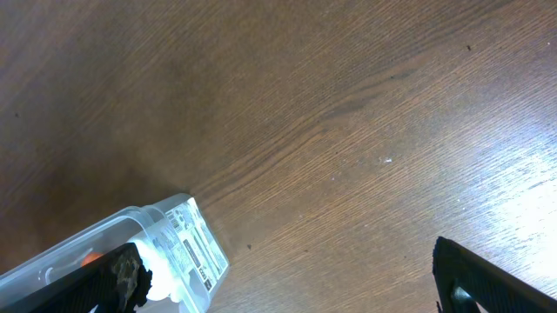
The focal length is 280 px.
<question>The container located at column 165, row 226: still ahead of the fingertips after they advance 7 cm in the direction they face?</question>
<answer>Yes.</answer>
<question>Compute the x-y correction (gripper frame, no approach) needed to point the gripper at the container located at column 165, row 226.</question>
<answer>Left 10.6 cm and down 10.1 cm.</answer>
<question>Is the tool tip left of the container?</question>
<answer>No.</answer>
